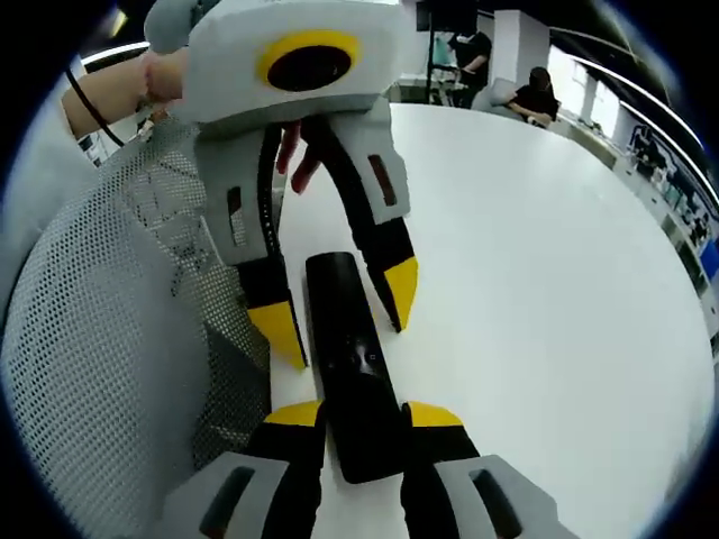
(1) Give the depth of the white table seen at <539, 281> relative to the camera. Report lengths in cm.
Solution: 16.4
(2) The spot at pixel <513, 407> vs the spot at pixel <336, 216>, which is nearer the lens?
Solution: spot at pixel <513, 407>
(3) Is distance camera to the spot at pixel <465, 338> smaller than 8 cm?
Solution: No
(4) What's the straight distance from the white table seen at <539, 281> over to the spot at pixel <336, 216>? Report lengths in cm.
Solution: 19.7
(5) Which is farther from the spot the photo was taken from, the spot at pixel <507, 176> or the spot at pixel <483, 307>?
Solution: spot at pixel <507, 176>
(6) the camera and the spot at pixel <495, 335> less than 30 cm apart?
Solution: Yes
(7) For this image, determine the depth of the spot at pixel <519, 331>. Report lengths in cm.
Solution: 14.1
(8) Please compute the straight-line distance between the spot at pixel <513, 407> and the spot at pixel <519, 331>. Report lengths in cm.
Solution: 5.5
